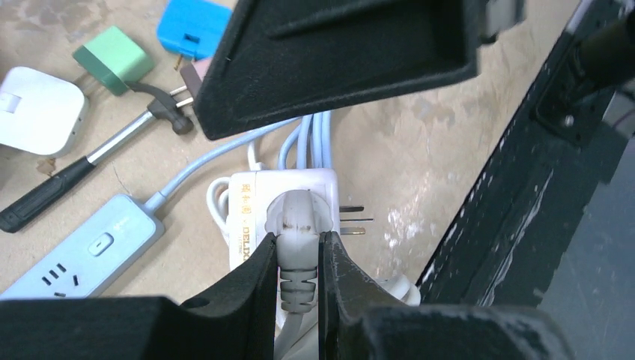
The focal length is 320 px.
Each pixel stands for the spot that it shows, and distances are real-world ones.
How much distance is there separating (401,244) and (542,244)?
0.483 feet

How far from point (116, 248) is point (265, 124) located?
0.212 m

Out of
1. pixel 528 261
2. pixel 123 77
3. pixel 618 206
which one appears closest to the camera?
pixel 123 77

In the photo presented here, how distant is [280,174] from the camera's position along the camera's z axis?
0.163m

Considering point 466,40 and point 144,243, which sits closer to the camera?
point 466,40

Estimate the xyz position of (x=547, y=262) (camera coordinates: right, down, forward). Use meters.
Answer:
(0.225, 0.080, 0.318)

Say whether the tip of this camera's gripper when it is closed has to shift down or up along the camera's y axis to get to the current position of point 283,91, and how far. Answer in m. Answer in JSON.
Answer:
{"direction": "up", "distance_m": 0.051}

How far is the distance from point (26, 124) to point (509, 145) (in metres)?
0.442

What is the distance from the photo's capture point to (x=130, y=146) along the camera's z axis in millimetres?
283

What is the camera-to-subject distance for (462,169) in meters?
0.329

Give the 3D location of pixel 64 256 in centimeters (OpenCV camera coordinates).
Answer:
(-19.2, 5.5, 23.7)

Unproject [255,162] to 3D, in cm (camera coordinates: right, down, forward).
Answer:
(-6.0, -1.8, 29.0)

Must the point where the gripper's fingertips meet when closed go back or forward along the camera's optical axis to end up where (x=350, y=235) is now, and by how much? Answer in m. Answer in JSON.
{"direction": "forward", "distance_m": 0.152}

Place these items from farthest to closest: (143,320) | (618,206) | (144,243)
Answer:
(618,206) → (144,243) → (143,320)

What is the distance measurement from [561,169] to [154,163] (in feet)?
1.341

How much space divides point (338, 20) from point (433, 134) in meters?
0.268

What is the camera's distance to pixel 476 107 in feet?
1.127

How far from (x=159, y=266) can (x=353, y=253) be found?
0.168m

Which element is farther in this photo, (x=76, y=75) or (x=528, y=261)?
(x=528, y=261)

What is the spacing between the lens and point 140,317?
0.032 meters

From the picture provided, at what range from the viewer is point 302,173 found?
16.4cm

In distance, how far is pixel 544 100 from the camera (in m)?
0.346

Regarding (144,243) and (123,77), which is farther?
(123,77)

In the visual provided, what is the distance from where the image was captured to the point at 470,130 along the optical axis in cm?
33.8

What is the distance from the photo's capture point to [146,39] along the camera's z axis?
301 mm

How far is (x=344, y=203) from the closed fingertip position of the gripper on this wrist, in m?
0.158

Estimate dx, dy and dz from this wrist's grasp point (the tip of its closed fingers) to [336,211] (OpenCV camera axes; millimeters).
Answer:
(15, -10, 14)
